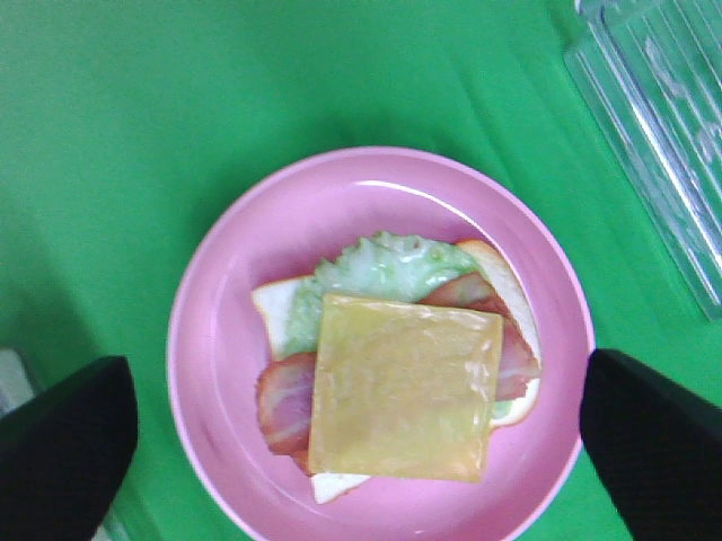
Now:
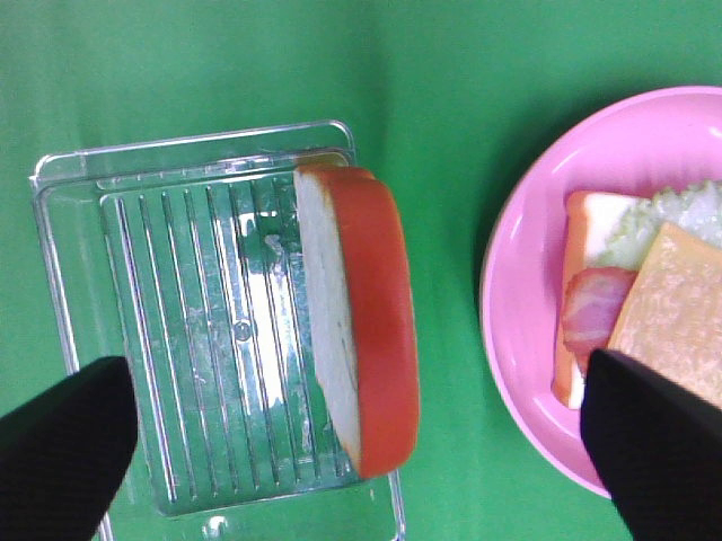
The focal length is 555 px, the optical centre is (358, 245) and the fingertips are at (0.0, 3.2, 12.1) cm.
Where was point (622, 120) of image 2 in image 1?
[275, 201]
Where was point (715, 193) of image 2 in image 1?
[373, 246]
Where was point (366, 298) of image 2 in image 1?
out of view
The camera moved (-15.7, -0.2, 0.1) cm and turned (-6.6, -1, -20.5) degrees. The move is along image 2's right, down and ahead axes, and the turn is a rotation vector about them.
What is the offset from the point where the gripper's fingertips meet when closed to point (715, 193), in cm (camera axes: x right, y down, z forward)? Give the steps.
Match in image 1: (373, 246)
Lens distortion: small
Without the rotation = (373, 246) rotated by (6.6, 1, 20.5) degrees = (393, 190)
Shift in x = 393 - 715 = -322 px
Pixels from centre = 393 - 358 = 35 px
Depth = (focal length * move right - pixels from centre * move ahead) / shift = (555 * (-15.7) - 35 * 0.1) / (-322) = (-8713.5 - 3.5) / (-322) = -8717 / (-322) = 27.1 cm
Right of the camera ~ 17.2 cm
Down from the camera ~ -2.5 cm
From the fingertips = (right, down, depth) - fingertips = (17.2, -2.5, 27.1) - (0.0, 3.2, 12.1) = (17.2, -5.7, 15.0) cm
Between the fingers? no
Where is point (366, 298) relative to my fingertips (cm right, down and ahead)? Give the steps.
Match in image 1: out of view, so can't triangulate
Estimated depth ~ 15.4 cm
Right of the camera = (x - centre x) * depth / focal length = (366 - 358) * 15.4 / 555 = 0.2 cm
Down from the camera = (y - centre y) * depth / focal length = (298 - 245) * 15.4 / 555 = 1.5 cm
From the fingertips = (right, down, depth) - fingertips = (0.2, 1.5, 15.4) - (0.0, 3.2, 12.1) = (0.2, -1.7, 3.3) cm
Between the fingers? no
